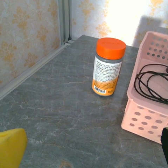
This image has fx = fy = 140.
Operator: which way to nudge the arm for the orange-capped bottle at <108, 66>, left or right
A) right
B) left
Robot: A
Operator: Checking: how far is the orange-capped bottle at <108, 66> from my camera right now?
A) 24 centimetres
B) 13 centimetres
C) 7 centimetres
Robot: A
